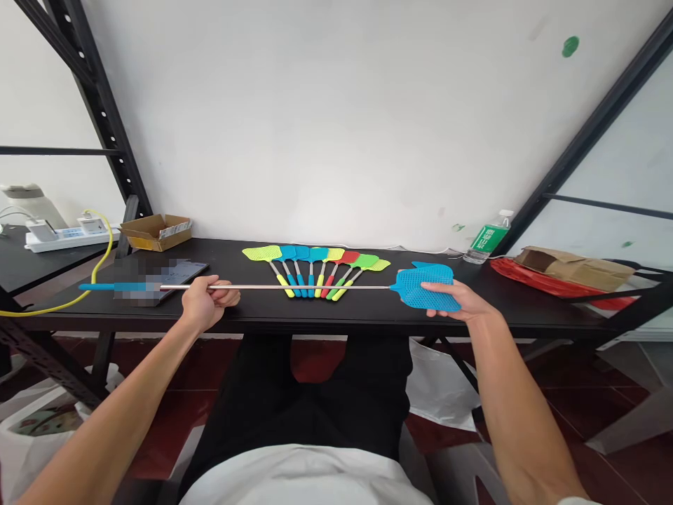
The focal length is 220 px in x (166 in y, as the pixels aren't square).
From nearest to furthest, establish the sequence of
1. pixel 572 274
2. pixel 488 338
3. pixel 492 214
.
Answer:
pixel 488 338
pixel 572 274
pixel 492 214

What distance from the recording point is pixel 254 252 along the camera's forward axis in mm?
622

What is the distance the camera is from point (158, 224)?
0.621 meters

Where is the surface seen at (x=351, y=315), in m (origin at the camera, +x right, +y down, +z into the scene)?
(0.029, 0.160, 0.429)

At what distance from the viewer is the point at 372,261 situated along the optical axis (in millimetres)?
649

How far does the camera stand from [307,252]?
2.170ft

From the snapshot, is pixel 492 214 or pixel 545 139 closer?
pixel 545 139

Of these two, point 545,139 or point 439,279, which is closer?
point 439,279

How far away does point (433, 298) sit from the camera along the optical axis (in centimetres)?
37.9

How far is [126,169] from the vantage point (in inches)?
21.64

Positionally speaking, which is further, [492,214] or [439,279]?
[492,214]

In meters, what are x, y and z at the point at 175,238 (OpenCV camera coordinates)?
(-0.448, -0.053, 0.603)

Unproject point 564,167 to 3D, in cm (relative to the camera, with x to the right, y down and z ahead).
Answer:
(61.6, -30.3, 63.2)

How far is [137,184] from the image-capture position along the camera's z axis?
1.876ft

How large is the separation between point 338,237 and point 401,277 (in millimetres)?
381

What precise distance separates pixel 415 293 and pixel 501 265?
0.484 meters

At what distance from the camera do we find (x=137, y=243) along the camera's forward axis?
21.82 inches

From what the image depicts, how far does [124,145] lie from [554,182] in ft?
3.698

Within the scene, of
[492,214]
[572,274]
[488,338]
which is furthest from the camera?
[492,214]

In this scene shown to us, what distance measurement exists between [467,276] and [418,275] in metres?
0.451

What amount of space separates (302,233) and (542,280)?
2.246ft

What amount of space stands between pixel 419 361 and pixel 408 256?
80.5cm

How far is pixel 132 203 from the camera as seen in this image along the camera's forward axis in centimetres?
57.4
